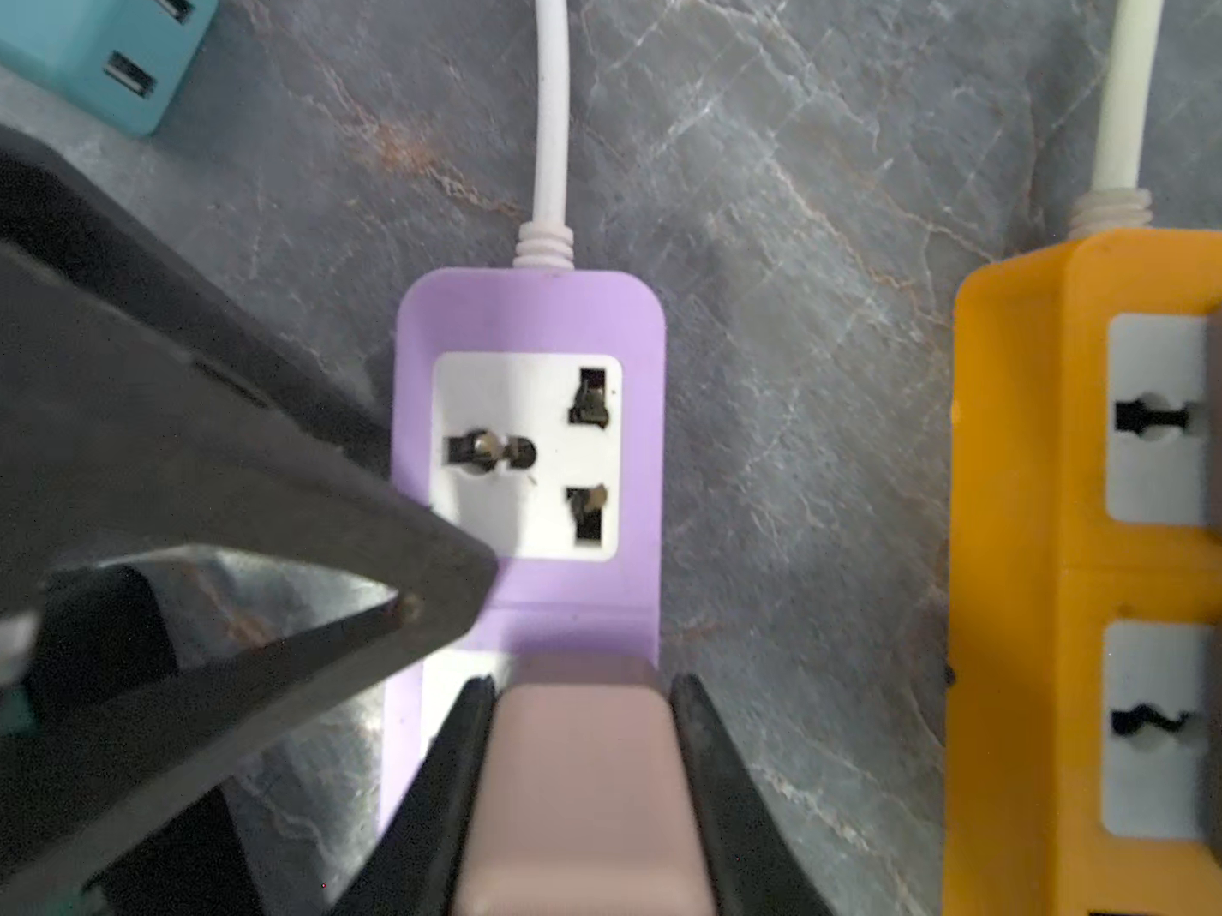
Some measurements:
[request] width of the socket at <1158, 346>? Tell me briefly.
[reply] About 17 mm, judging by the image.
